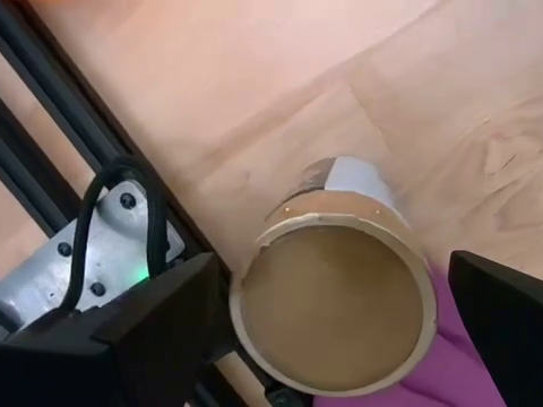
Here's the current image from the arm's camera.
1. Need the farther of the tan jar at (332, 288) and the spot at pixel (108, 87) from the camera. Use a full sentence.
Between the spot at pixel (108, 87) and the tan jar at (332, 288), the one that lies farther from the camera is the spot at pixel (108, 87).
2. What is the depth value of the spot at pixel (427, 156) (m)? Round it. Use a full sentence.
From where the picture was taken, the spot at pixel (427, 156) is about 0.19 metres away.
3. Which of the spot at pixel (298, 294) or the spot at pixel (22, 323) is the shorter distance from the camera? Use a full sentence.
Comparing the spot at pixel (298, 294) with the spot at pixel (22, 323), the nearer to the camera is the spot at pixel (298, 294).
4. From the viewpoint of this shot, is the spot at pixel (531, 157) under 0.073 metres away? Yes or no?
No
5. What's the depth of the spot at pixel (468, 221) in this frame (m)? Round it. Use a full sentence.
The scene depth at the spot at pixel (468, 221) is 0.20 metres.
